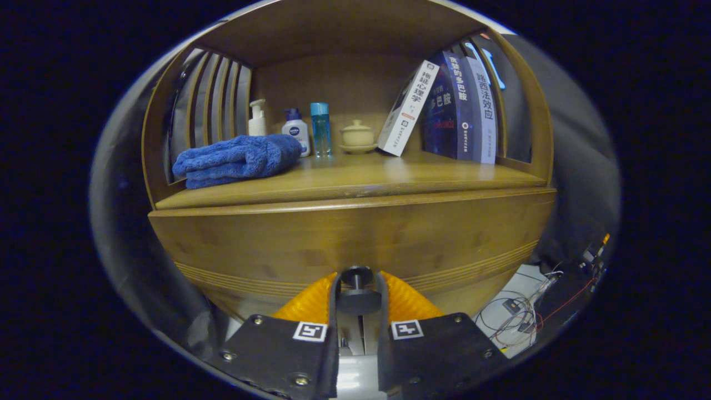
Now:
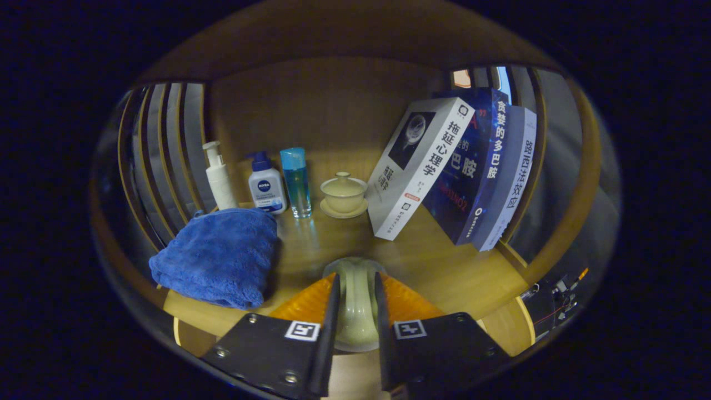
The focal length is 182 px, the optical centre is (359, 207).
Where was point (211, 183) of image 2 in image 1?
[250, 129]
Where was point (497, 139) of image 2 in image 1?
[457, 76]
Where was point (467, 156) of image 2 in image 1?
[444, 93]
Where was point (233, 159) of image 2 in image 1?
[270, 120]
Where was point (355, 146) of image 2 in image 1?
[366, 111]
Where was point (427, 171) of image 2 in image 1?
[414, 99]
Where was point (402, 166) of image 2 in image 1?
[399, 106]
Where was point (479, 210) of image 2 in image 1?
[464, 124]
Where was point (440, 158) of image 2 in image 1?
[421, 91]
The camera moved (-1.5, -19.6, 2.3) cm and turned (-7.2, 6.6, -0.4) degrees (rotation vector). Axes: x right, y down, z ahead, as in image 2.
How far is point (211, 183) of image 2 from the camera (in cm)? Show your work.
Match in image 1: (250, 129)
Lens distortion: too large to triangulate
Depth by eye ≈ 25.3 cm
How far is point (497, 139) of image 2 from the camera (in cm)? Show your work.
Match in image 1: (457, 76)
Lens distortion: too large to triangulate
Depth by eye ≈ 16.0 cm
